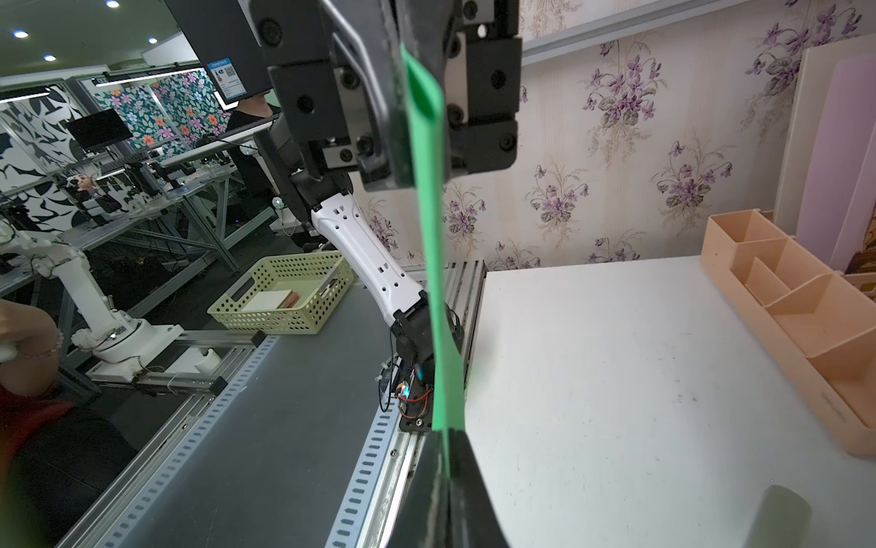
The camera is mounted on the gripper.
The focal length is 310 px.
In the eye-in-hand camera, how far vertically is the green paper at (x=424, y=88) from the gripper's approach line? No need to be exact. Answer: 9 cm up
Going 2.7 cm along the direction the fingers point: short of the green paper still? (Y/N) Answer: N
